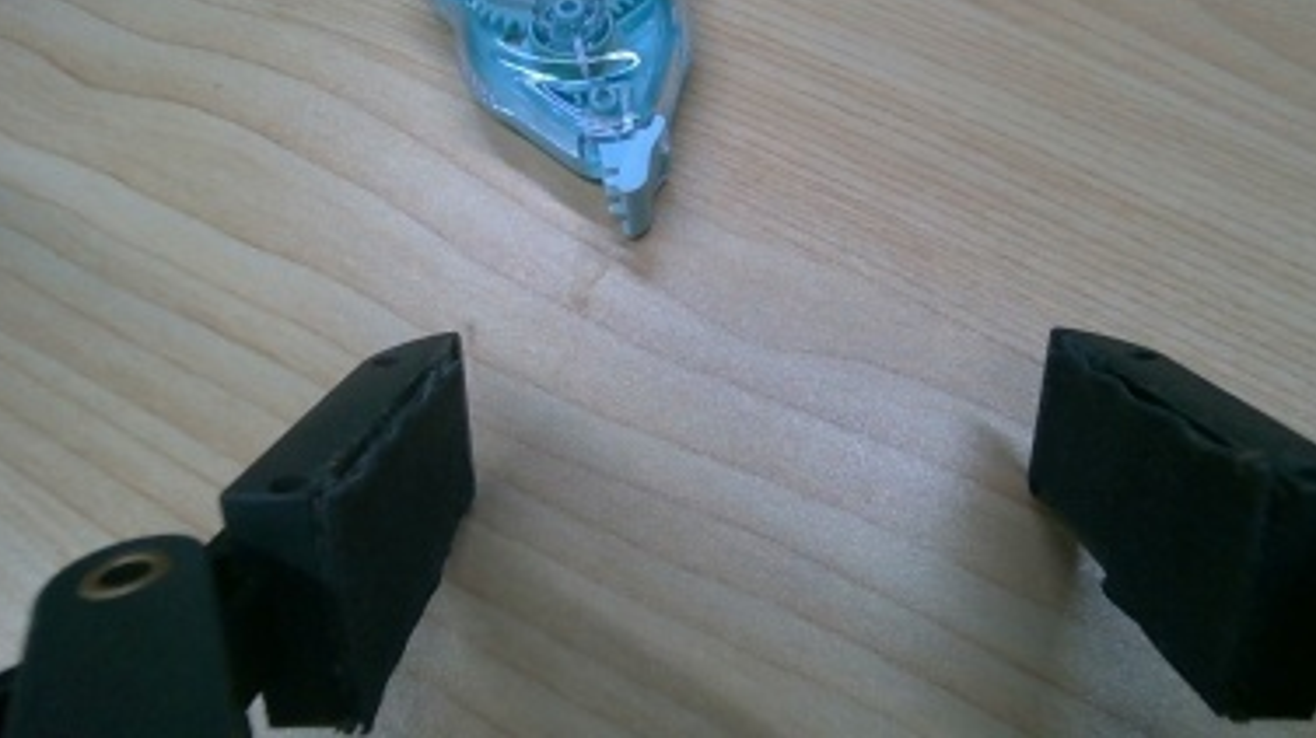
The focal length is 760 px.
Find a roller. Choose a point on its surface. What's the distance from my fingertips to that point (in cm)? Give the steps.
Where the fingertips would meet: pixel (745, 362), depth: about 11.2 cm
Roller: pixel (558, 5), depth: about 13.1 cm
Ahead = object depth - fingertip depth = 13.1 - 11.2 = 1.9 cm
Right of the fingertips: about -3.1 cm
Down from the fingertips: about -6.1 cm
Total distance = sqrt(ahead^2 + right^2 + down^2) = sqrt(1.9^2 + (-3.1)^2 + (-6.1)^2) = 7.1 cm
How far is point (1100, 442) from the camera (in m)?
0.077
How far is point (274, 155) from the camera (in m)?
0.132
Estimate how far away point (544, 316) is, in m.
0.116
